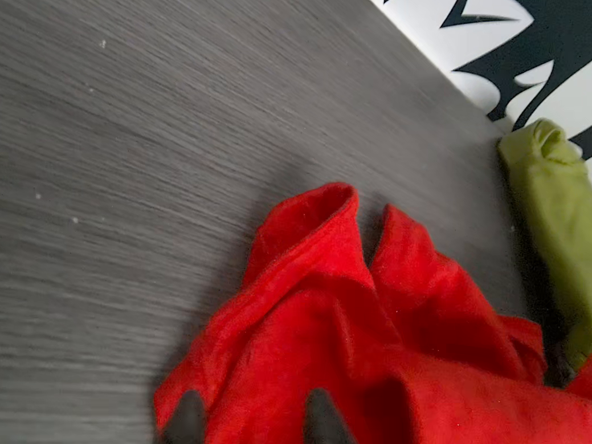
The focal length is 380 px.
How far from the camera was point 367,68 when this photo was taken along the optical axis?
30.0 centimetres

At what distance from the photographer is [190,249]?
17.3 centimetres

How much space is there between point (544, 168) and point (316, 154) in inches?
11.12

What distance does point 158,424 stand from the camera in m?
0.150

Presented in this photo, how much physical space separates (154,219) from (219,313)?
4.8 cm

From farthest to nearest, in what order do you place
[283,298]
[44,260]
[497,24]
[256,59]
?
1. [497,24]
2. [256,59]
3. [283,298]
4. [44,260]

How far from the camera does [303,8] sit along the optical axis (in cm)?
25.7

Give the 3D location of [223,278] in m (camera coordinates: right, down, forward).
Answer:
(-0.036, 0.025, 0.183)

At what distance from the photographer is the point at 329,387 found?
0.566 feet

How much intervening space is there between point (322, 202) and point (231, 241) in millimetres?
50

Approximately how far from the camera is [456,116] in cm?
39.9

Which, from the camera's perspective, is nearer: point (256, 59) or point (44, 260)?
point (44, 260)

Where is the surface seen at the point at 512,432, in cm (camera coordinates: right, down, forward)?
(8.5, 7.9, 17.2)

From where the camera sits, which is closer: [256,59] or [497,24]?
[256,59]

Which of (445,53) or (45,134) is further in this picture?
(445,53)

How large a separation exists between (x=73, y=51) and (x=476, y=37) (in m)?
0.392

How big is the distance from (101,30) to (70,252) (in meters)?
0.092

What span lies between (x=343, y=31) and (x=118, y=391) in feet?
0.862

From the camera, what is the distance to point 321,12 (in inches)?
10.62

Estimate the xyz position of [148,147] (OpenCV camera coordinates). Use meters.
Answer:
(-0.067, -0.032, 0.164)

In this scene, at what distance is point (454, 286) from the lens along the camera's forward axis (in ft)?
0.884

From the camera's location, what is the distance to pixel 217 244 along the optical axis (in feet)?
0.601

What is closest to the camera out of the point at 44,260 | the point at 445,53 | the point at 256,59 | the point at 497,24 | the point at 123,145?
the point at 44,260
